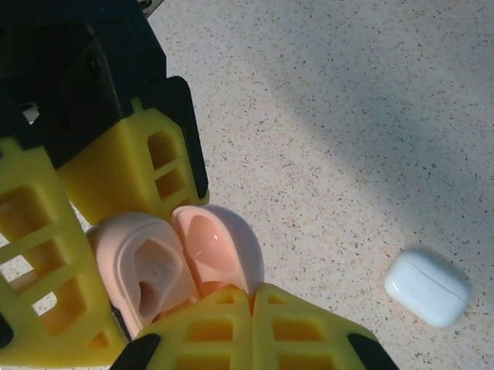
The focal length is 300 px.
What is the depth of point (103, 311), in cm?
7.3
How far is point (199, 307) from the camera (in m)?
0.075
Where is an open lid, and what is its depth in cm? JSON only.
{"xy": [219, 247], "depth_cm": 8.1}
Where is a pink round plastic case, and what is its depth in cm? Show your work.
Pixel: (143, 277)
Edges: (104, 284), (251, 230)
Apparent size = sqrt((251 - 104)**2 + (284 - 230)**2) = 157 px
Real size ~ 3.9 cm
Distance = focal length * real size / apparent size = 300 * 3.9 / 157 = 7.5 cm
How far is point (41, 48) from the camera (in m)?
0.073
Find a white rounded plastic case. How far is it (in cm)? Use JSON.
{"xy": [426, 287], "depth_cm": 23.7}
